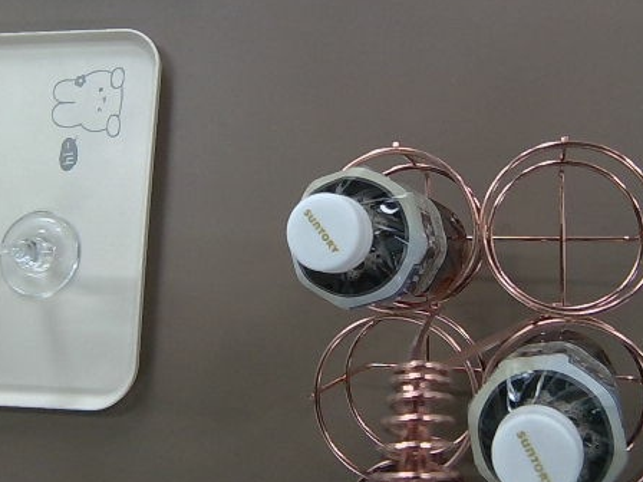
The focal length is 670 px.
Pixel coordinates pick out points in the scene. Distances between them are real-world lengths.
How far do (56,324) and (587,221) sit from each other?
0.421 m

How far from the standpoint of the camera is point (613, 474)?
27.4 centimetres

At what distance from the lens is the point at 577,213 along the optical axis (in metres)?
0.483

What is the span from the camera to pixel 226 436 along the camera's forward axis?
1.691 feet

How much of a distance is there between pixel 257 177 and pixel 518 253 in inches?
8.31

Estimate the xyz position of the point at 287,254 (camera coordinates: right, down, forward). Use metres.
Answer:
(-0.026, 0.011, 0.523)

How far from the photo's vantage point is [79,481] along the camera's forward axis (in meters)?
0.533

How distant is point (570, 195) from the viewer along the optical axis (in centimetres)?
48.6

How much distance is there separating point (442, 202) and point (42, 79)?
14.03 inches

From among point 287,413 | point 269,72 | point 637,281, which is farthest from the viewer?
point 269,72

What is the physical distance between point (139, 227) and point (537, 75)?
1.101ft

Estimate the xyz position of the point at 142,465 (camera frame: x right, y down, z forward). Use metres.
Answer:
(-0.136, 0.171, 0.525)

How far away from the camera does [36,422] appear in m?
0.545

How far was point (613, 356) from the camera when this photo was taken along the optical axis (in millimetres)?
467

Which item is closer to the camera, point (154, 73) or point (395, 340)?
point (395, 340)

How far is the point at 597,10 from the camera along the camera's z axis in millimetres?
497

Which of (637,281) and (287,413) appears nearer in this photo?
(637,281)

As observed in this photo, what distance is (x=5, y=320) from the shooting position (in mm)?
560

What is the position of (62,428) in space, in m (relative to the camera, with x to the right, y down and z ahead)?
(-0.202, 0.147, 0.541)

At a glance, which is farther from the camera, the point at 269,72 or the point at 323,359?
the point at 269,72

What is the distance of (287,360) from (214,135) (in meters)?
0.190

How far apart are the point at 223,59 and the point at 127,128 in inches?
3.85

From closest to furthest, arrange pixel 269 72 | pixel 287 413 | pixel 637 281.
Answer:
pixel 637 281
pixel 287 413
pixel 269 72
